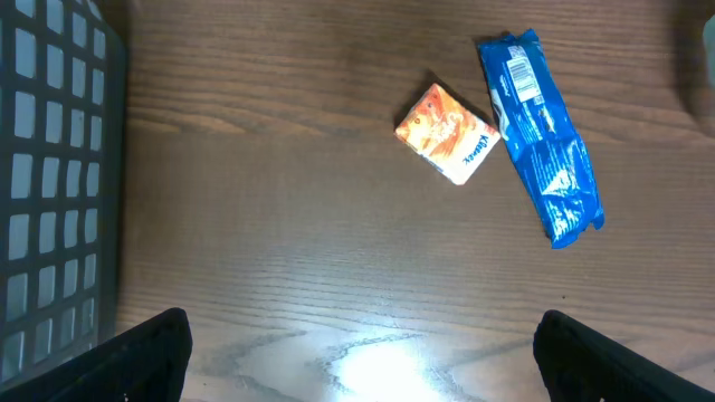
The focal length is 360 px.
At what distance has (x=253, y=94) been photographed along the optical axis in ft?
1.096

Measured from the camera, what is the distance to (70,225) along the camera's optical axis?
260mm

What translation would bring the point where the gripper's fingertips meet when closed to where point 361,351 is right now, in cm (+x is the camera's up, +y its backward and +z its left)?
(-10.6, -24.4, -0.2)

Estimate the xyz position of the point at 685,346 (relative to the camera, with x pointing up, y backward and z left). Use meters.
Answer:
(-0.134, -0.333, -0.301)

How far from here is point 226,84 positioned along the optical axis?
1.096 ft

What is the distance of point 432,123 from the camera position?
0.990ft

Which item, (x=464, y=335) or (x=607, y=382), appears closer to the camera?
(x=607, y=382)

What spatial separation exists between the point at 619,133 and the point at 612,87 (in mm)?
42

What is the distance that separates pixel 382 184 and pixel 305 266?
0.342ft

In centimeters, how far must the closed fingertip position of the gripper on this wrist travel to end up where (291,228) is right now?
25.0

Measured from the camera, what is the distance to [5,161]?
20.3 centimetres

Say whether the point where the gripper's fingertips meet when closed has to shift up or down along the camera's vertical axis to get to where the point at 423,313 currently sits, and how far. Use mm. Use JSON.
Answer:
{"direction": "down", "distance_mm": 70}

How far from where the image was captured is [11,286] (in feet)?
0.701

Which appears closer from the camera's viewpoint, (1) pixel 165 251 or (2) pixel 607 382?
(2) pixel 607 382

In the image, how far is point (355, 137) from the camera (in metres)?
0.334

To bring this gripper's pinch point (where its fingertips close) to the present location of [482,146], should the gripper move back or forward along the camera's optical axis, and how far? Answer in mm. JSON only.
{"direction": "forward", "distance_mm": 203}

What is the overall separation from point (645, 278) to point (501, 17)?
275mm

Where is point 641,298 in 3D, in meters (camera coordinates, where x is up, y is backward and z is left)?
(-0.090, -0.333, -0.261)

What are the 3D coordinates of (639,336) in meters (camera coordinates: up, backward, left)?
(-0.125, -0.334, -0.259)

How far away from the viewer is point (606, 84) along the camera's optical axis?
0.328 metres

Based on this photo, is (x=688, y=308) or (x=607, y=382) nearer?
(x=607, y=382)

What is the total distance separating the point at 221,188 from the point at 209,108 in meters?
0.074

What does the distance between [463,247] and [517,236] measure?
5.1cm

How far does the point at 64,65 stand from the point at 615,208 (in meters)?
0.456

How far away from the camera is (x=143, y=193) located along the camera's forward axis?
13.33 inches
